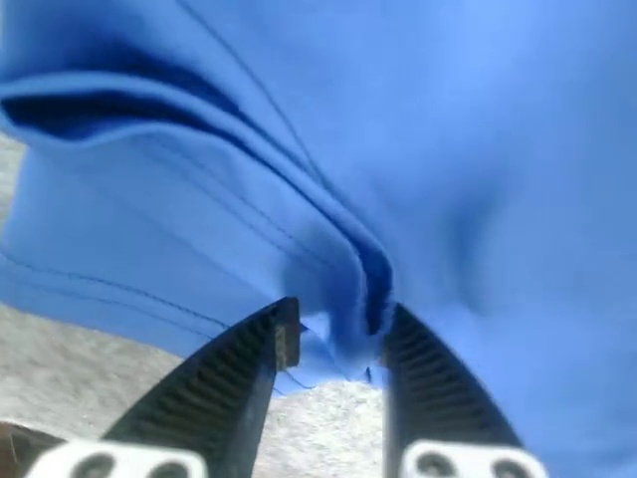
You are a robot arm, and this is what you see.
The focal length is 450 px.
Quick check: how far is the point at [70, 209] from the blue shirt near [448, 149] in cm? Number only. 9.6
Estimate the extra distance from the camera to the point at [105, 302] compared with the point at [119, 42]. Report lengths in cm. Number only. 4.4
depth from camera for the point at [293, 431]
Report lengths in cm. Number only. 19.0
